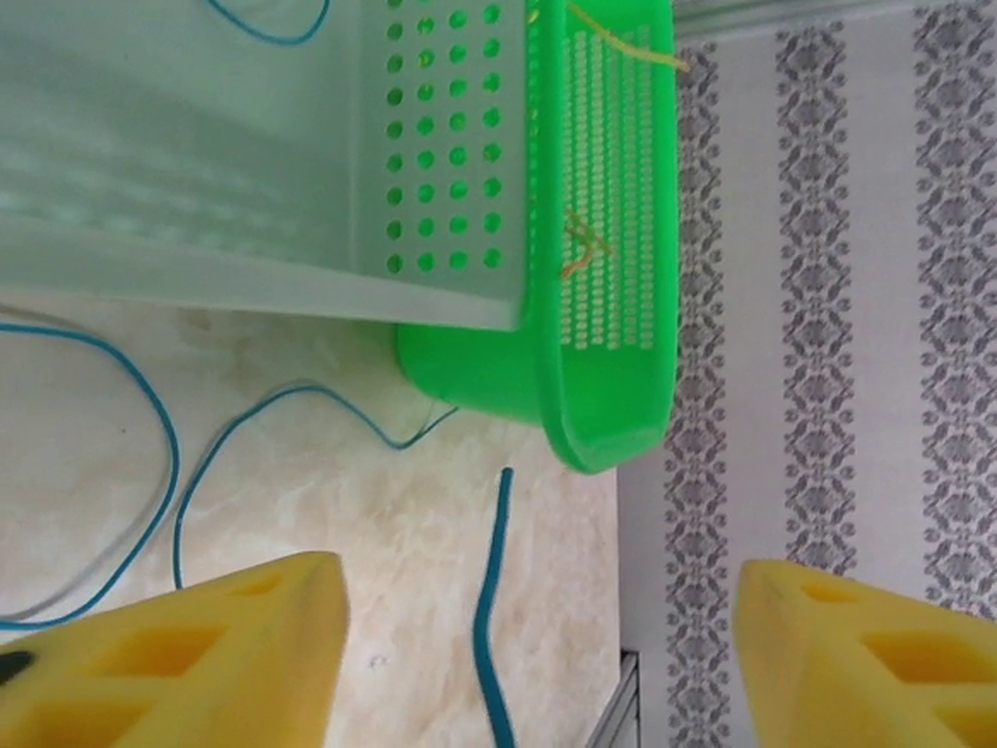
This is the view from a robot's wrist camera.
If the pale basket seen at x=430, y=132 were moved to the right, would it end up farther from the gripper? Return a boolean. False
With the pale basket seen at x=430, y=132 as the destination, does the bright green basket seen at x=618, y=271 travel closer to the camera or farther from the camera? Closer.
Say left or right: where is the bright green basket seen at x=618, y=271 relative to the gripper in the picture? Right.
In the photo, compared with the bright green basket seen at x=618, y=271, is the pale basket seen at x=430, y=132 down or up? Up.
